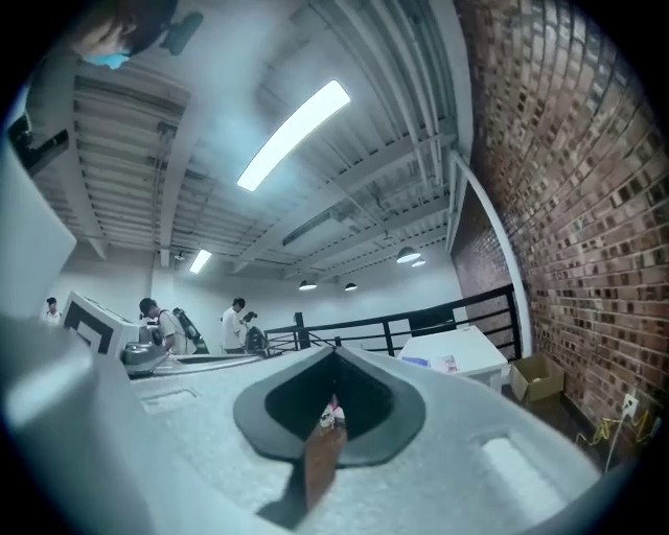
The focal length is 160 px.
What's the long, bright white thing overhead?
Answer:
A ceiling light
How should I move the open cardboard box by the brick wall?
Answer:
Support it from underneath, keep it upright
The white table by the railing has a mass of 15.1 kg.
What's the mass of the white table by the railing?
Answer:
The white table's mass is 15.1 kg.
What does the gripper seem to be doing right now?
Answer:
Holding a thin brown piece
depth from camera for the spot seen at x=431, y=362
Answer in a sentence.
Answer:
Looking through the camera, the spot seen at x=431, y=362 is about 2.4ft away.
